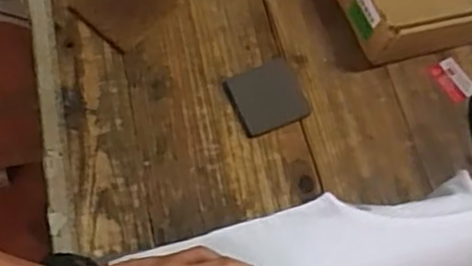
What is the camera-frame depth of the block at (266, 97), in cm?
79.4
